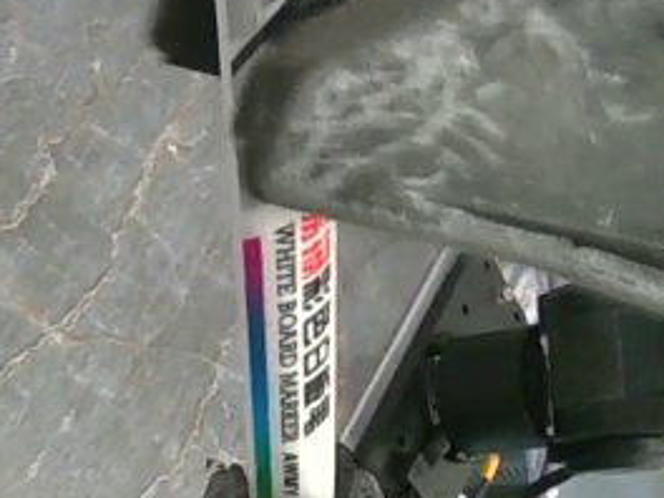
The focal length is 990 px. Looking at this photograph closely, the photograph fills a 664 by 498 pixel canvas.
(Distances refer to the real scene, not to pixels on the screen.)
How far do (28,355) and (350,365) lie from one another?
181 millimetres

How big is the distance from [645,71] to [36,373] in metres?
0.30

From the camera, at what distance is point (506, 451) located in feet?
1.63

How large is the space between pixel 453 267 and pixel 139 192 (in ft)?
0.72

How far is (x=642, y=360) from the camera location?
421mm

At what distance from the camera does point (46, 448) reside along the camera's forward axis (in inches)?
13.40

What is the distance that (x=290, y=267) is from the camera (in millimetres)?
98

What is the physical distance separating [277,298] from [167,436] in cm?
29.7

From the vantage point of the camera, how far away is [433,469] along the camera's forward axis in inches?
19.34

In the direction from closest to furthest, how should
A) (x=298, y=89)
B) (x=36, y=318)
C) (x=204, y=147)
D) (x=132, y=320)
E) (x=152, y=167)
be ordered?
(x=298, y=89), (x=36, y=318), (x=132, y=320), (x=152, y=167), (x=204, y=147)

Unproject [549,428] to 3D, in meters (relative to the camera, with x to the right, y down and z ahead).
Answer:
(0.100, 0.083, 0.450)

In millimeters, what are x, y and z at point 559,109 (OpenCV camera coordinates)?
(19, -11, 84)

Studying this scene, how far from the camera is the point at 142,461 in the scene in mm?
371

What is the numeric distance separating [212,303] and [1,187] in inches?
4.11

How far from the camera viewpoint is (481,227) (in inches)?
3.42

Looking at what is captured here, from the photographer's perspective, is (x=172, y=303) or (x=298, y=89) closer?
(x=298, y=89)

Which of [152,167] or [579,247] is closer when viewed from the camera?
[579,247]

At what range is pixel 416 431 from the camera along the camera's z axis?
0.49 metres

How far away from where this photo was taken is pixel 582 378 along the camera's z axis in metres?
0.43

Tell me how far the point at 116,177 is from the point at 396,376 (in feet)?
0.61

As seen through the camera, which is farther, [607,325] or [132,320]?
[607,325]

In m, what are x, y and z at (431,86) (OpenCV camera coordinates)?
(0.008, -0.012, 0.079)

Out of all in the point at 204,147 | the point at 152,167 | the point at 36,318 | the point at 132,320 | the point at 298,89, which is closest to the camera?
the point at 298,89
